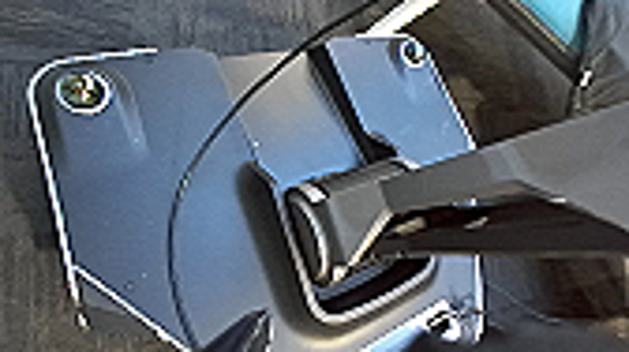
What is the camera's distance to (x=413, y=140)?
582 millimetres

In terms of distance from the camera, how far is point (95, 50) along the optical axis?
2.087 feet
